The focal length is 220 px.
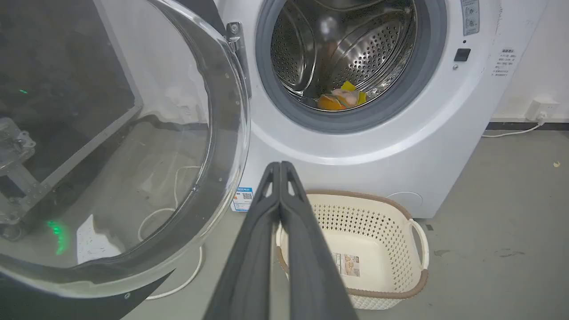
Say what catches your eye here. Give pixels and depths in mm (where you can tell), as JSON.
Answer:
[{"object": "cream perforated laundry basket", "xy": [418, 236]}, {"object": "white washing machine", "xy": [355, 151], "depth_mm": 532}]

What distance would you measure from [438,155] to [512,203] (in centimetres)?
48.0

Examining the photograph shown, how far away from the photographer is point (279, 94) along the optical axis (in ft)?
1.53

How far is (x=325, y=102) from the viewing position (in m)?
0.70

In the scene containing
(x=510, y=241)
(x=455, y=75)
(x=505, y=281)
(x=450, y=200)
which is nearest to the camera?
(x=455, y=75)

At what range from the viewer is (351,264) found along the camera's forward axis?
0.58m

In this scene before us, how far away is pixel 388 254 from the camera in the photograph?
572 mm

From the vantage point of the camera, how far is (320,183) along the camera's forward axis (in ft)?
1.93

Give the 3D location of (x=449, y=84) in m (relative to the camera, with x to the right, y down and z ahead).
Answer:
(0.326, -0.139, 0.415)

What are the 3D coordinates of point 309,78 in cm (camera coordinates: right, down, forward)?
(9.7, -29.1, 82.1)

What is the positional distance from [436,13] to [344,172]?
14.26 inches

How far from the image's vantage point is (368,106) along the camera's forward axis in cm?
50.0

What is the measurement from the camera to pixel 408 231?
49.7 cm

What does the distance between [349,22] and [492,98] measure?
0.47 meters

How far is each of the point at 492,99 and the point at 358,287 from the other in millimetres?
503

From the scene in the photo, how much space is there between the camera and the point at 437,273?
546 mm

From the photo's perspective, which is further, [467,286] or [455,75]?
[467,286]
